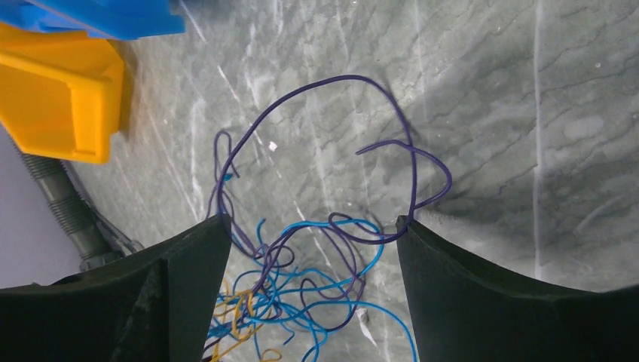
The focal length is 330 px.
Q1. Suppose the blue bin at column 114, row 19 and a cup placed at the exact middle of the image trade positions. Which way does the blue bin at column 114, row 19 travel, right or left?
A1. right

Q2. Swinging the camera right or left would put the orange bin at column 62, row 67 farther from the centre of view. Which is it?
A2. right

